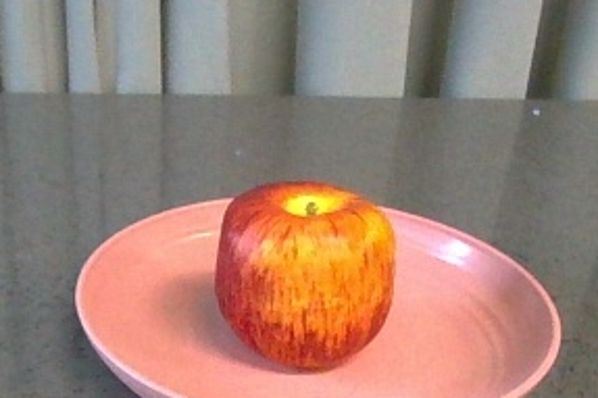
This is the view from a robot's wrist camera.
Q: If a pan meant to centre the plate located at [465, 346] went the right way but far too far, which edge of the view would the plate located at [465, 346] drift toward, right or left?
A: left
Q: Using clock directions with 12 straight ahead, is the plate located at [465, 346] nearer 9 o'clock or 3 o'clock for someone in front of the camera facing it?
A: 9 o'clock
